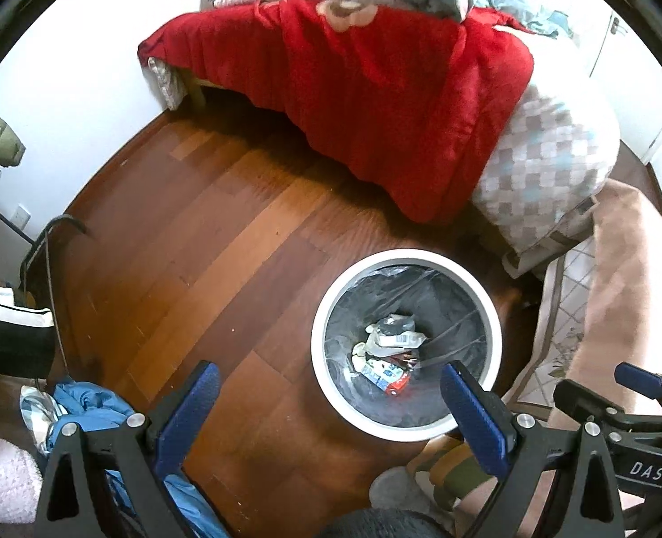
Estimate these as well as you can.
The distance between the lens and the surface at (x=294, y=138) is 88.2 centimeters.
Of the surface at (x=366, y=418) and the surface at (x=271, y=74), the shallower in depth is the surface at (x=366, y=418).
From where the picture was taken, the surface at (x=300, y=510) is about 42.6 centimeters away.
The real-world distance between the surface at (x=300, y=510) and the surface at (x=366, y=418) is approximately 39.2 centimeters.
